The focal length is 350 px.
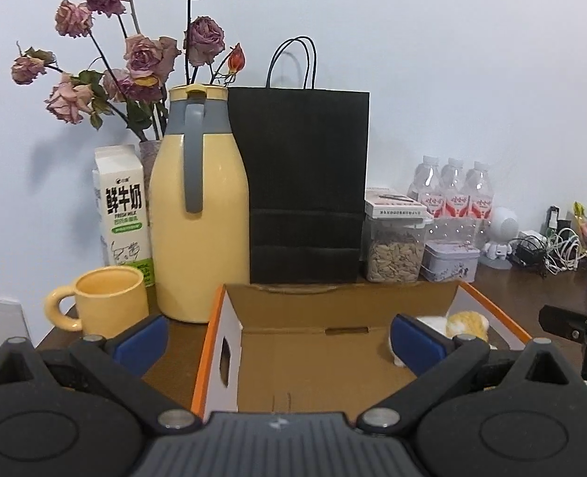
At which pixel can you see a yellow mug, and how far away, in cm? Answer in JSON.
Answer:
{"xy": [104, 301], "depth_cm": 34.9}

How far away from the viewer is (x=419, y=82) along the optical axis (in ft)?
2.030

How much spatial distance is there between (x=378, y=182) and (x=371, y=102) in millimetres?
159

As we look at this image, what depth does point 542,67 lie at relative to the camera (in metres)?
0.613

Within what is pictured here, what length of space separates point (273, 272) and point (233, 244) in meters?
0.157

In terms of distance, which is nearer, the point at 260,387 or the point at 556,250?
the point at 260,387

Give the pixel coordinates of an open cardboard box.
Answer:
(231, 330)

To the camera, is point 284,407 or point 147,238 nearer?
point 284,407

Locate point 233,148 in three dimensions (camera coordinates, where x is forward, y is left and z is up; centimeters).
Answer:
(43.5, 7.7, 11.5)

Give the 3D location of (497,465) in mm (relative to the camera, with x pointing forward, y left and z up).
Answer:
(42, -34, -38)

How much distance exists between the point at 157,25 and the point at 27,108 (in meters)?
0.348

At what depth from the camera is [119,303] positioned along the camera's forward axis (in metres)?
0.360

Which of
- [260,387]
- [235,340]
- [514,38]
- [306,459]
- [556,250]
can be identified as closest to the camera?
[306,459]

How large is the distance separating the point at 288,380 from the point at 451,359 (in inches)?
11.70

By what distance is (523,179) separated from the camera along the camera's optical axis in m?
0.695

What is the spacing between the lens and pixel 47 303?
1.157 feet

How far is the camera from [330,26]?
0.577 metres

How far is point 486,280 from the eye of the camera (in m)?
0.617

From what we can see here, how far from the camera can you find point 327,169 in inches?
21.59
